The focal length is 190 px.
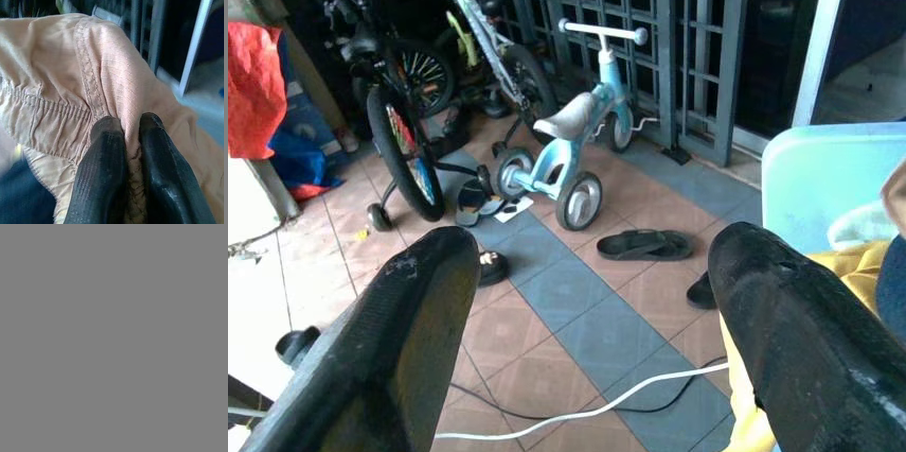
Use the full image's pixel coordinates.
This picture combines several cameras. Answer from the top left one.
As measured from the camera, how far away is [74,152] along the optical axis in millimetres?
112

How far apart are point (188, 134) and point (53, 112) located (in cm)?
8.4

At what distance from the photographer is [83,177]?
60 millimetres

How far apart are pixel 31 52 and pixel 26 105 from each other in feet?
0.111

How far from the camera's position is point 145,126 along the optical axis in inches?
2.91

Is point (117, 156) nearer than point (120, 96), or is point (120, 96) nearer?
point (117, 156)

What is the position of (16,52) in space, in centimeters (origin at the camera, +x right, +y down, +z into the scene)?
(-5.9, -3.7, 11.7)

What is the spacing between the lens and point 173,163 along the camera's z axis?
60 millimetres

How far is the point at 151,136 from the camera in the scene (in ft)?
0.224

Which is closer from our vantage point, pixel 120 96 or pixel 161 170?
pixel 161 170

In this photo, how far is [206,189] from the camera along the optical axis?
0.100 meters

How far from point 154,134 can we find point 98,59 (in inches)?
2.18

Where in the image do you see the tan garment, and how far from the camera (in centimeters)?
(79,80), 11.1 centimeters

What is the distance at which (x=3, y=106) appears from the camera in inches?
4.63

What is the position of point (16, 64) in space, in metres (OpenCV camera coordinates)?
(-0.060, -0.030, 0.118)

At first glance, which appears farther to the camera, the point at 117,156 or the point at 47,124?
the point at 47,124

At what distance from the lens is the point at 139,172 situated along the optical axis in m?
0.068

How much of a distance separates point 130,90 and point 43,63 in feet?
0.210
